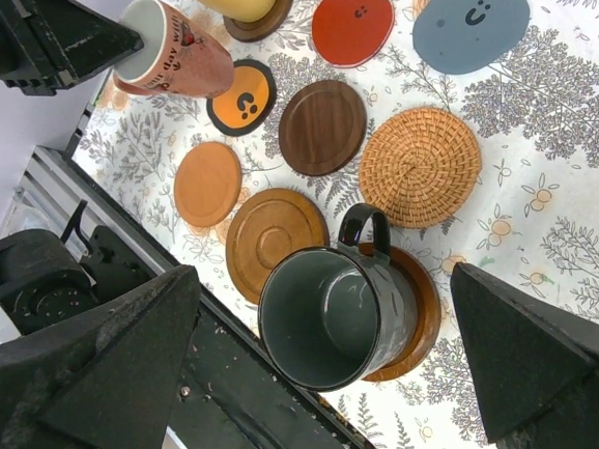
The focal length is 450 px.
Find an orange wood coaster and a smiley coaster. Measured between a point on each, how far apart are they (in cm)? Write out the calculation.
Orange wood coaster: pixel (207, 183), depth ≈ 46.9 cm
Smiley coaster: pixel (238, 110), depth ≈ 46.3 cm
Offset across the image ≈ 8.2 cm
Depth offset = 46.9 − 46.3 = 0.6 cm
Straight-line distance = √(offset across the image² + depth offset²) = √(8.2² + 0.6²) = 8.2 cm
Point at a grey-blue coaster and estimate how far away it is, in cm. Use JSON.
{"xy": [469, 27], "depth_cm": 35.8}
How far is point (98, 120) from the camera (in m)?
0.586
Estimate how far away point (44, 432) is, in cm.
7.0
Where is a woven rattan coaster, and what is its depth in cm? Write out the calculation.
Pixel: (421, 158)
Edges: (378, 128), (461, 204)
Apparent size = √((461 − 378)² + (204 − 128)²) = 113 px
Real size ≈ 9.5 cm
Depth = focal length × real size ÷ apparent size = 450 × 9.5 ÷ 113 = 37.8 cm
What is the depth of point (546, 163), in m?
0.319
